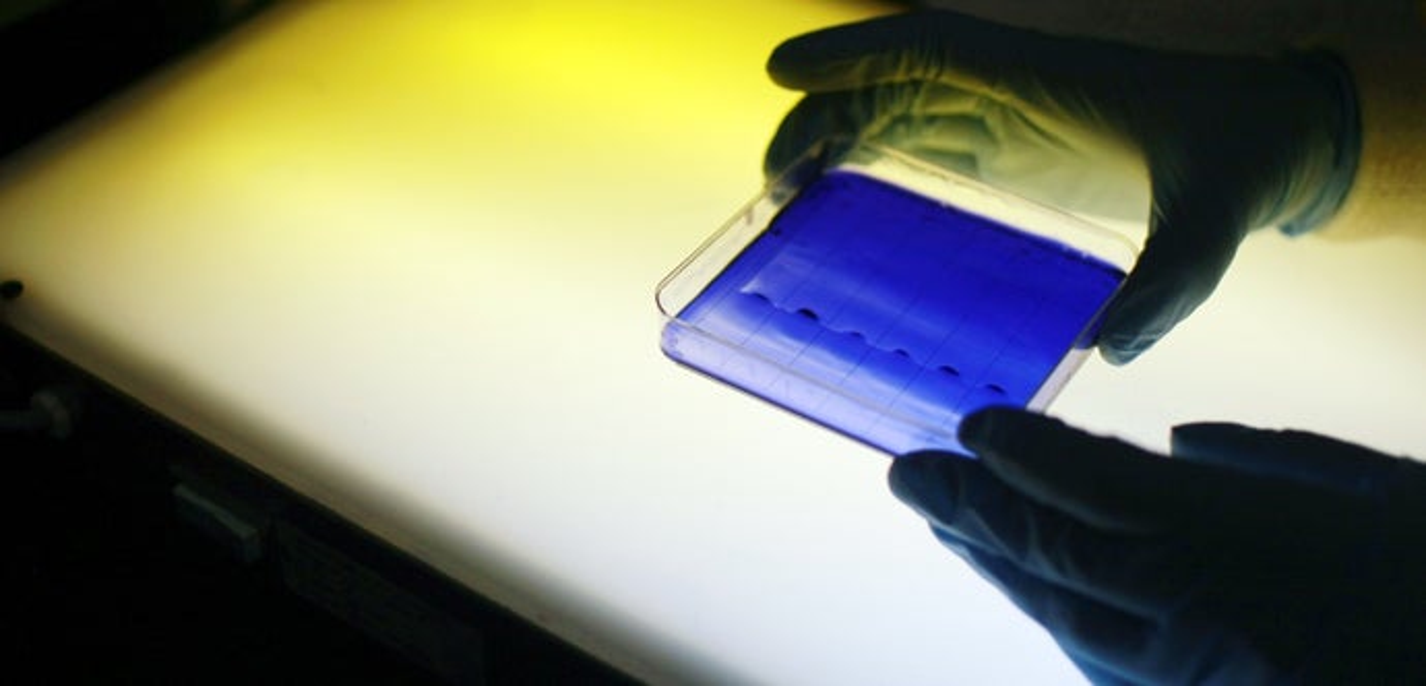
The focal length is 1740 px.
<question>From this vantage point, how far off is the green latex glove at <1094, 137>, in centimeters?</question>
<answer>56.7 cm</answer>
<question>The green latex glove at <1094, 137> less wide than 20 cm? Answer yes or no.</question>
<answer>Yes</answer>
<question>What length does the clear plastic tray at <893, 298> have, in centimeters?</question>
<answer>13.2 cm</answer>
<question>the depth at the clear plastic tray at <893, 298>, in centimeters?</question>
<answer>50.3 cm</answer>
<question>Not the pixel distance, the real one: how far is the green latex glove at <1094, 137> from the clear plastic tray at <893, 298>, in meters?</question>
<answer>0.111 m</answer>
